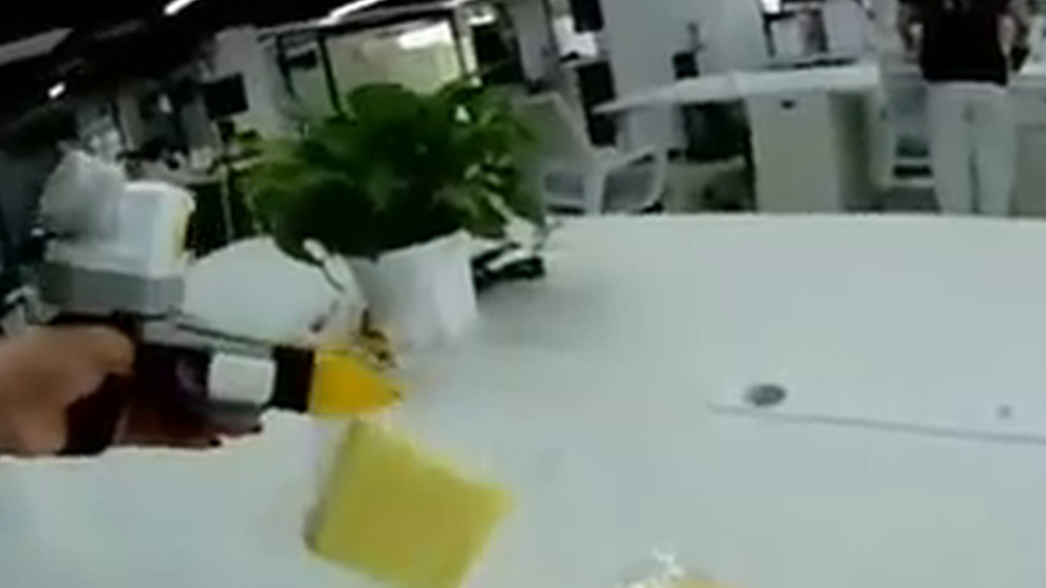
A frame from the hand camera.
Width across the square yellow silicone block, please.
8.5 cm

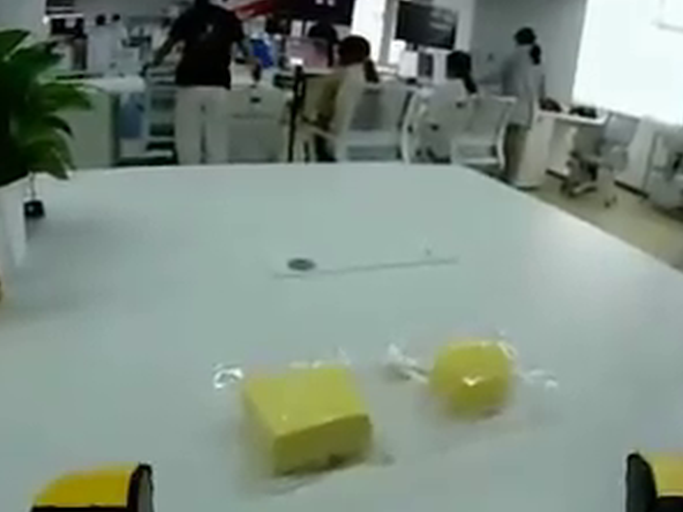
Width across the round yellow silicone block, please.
7.7 cm

